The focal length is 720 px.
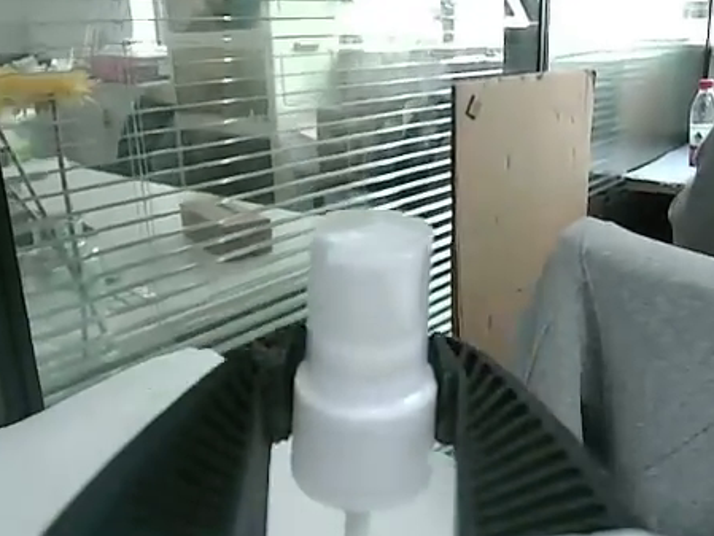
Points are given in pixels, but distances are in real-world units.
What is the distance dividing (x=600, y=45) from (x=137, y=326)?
1.08 m

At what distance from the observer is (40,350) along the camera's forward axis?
2.296 feet

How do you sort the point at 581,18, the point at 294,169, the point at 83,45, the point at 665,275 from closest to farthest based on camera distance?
the point at 665,275
the point at 83,45
the point at 294,169
the point at 581,18

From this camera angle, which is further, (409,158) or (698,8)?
(698,8)

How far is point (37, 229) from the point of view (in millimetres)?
668

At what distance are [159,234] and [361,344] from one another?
681 mm

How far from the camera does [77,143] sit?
0.68 metres

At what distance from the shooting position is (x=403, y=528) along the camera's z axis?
502mm

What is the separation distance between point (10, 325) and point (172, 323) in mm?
180

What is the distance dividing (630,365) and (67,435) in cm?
46.2

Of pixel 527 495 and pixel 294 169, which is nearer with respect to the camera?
pixel 527 495

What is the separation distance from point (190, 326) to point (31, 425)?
20.9cm

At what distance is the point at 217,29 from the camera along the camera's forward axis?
0.76m

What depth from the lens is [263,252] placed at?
0.88m

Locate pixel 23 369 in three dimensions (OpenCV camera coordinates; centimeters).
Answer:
(-29.9, 9.1, 66.6)

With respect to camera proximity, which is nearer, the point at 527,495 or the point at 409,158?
the point at 527,495

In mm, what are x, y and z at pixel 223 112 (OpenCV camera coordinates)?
(-147, -172, 790)

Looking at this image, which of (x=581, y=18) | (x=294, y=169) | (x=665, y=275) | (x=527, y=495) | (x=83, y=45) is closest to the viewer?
(x=527, y=495)

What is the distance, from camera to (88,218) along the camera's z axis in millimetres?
702

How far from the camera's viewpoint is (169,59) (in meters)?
0.73

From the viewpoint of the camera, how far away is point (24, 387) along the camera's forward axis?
67.0cm

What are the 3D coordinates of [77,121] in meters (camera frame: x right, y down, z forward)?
(-0.258, -0.135, 0.673)

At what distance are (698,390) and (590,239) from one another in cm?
11.3
